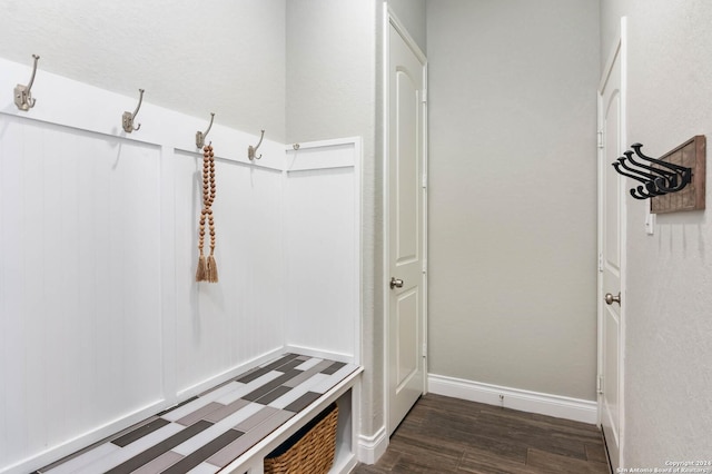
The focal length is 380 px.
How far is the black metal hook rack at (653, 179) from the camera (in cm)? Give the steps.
Edges: (611, 165), (705, 165)
True span ≈ 20.1 cm
Apparent span = 705 − 611 = 94 px
Depth = focal length × true span ÷ apparent span = 380 × 20.1 ÷ 94 = 81.3 cm
